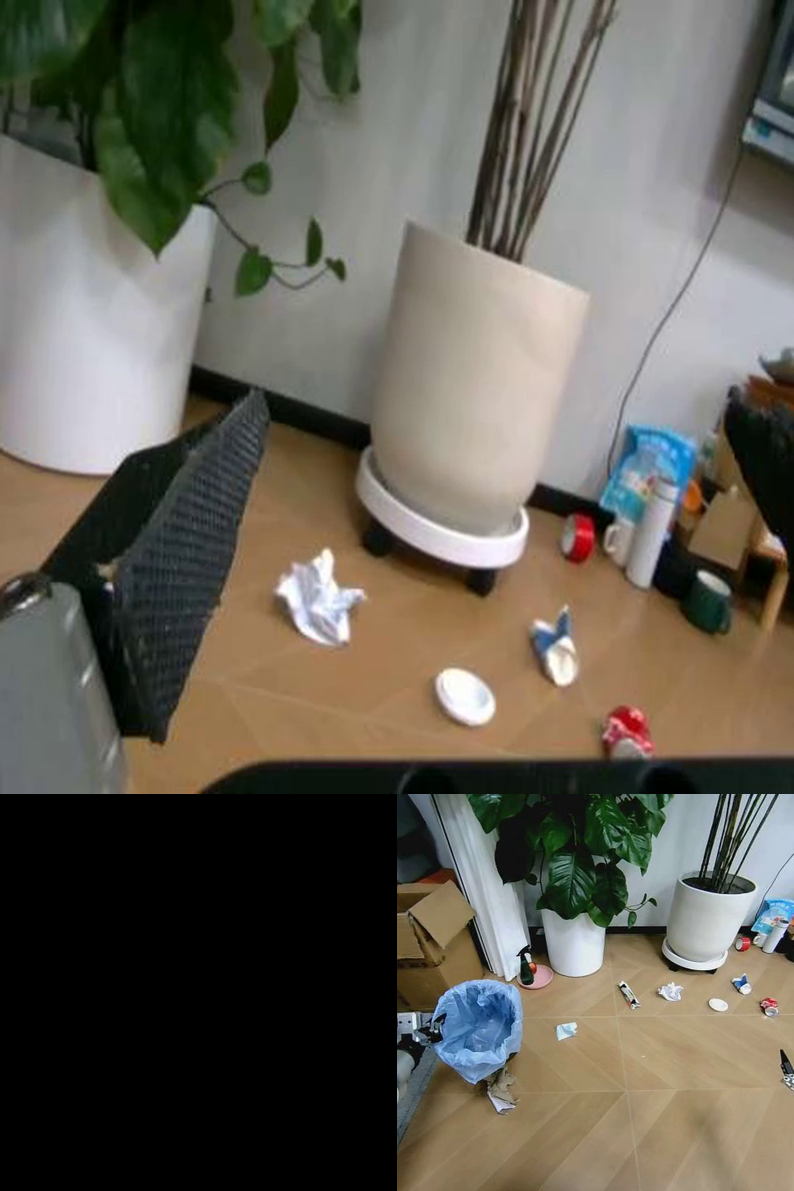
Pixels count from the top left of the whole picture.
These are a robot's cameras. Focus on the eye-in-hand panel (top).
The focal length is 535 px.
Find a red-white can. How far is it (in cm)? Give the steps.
Location: (629, 728)
Endpoints: (603, 732), (649, 732)
Size in pixels = 649 - 603 = 46 px
Physical size: about 7.4 cm
Depth = focal length * physical size / size in pixels = 535 * 7.4 / 46 = 86.1 cm
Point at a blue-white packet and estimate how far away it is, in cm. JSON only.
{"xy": [554, 651], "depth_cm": 94.9}
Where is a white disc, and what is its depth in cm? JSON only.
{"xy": [462, 697], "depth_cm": 81.8}
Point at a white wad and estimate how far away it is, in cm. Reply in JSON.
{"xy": [317, 597], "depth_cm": 83.9}
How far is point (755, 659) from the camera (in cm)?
128.1
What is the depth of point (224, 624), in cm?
79.6
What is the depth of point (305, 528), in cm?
109.1
